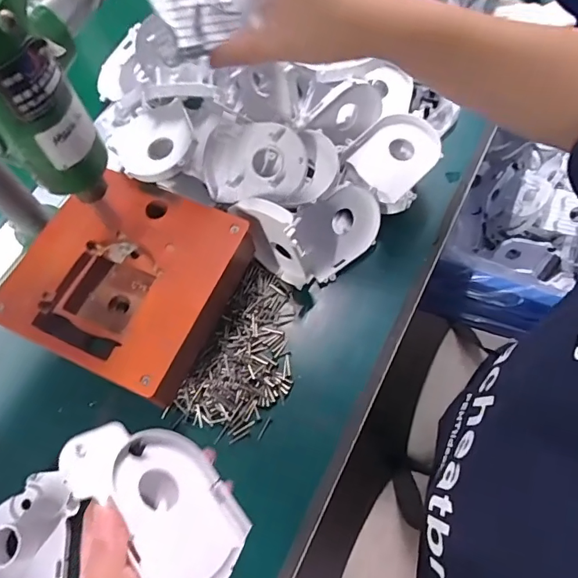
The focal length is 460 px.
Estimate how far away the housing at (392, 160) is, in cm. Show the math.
Opposite edges: (364, 184), (429, 124)
Actual size ~ 8.0 cm
Size in the image = sqrt((429 - 364)**2 + (184 - 124)**2) = 88 px
Depth = focal length * actual size / size in the image = 460 * 8.0 / 88 = 41.8 cm
